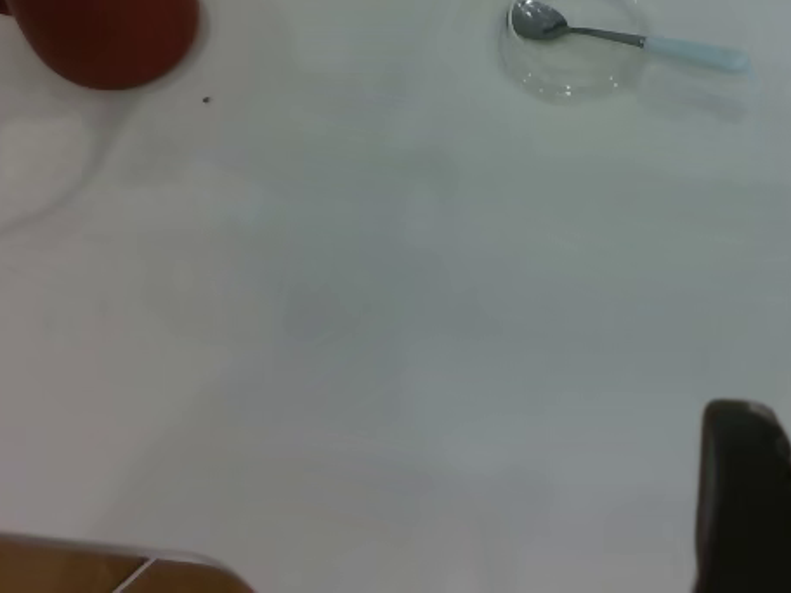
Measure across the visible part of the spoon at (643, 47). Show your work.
Real size ≈ 13.4 cm
Opposite edges: (512, 14), (743, 72)
Size in the image = √((743 − 512)² + (72 − 14)²) = 238 px
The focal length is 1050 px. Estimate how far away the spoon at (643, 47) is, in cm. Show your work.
Depth = focal length × real size ÷ size in the image = 1050 × 13.4 ÷ 238 = 59.1 cm
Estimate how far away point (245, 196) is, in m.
0.551
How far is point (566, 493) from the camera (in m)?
0.466
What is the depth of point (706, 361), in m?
0.495
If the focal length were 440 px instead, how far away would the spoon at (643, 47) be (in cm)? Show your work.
Depth = focal length × real size ÷ size in the image = 440 × 13.4 ÷ 238 = 24.8 cm
